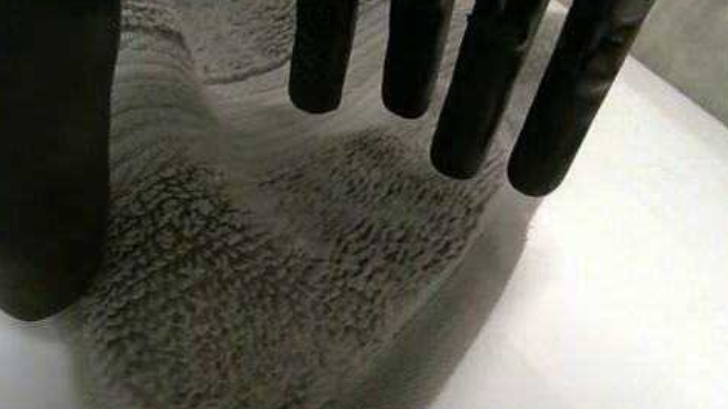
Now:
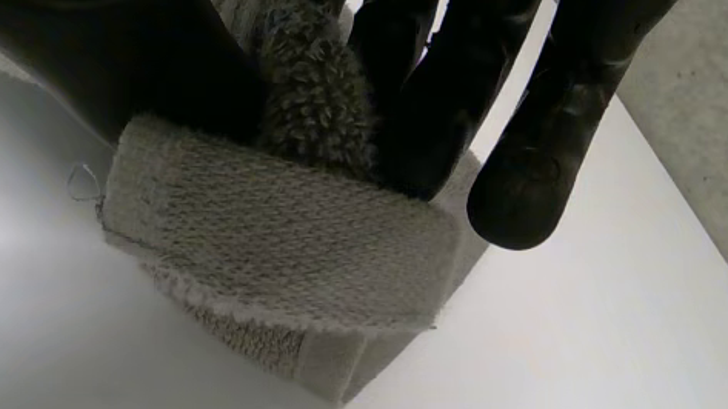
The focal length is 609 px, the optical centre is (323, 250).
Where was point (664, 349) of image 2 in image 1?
out of view
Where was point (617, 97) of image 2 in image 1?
[693, 103]
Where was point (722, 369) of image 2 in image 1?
out of view
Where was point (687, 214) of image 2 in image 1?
out of view
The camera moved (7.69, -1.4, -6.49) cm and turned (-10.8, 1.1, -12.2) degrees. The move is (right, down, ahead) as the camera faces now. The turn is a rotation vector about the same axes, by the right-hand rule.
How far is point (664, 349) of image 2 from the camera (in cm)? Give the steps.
In image 1: out of view, so can't triangulate
Depth by eye ≈ 41.6 cm
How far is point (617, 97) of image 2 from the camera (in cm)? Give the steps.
In image 1: (693, 103)
Lens distortion: small
Corrected for the turn = (693, 103) rotated by (10.8, -1.1, 12.2) degrees = (732, 64)
Disparity in x = 732 - 617 = 115 px
Pixels from centre = 732 - 323 = 409 px
Depth = (focal length × move right - pixels from centre × move ahead) / disparity = (609 × 7.69 - 409 × (-6.49)) / 115 = (4683.21 - (-2654.41)) / 115 = 7337.62 / 115 = 63.8 cm
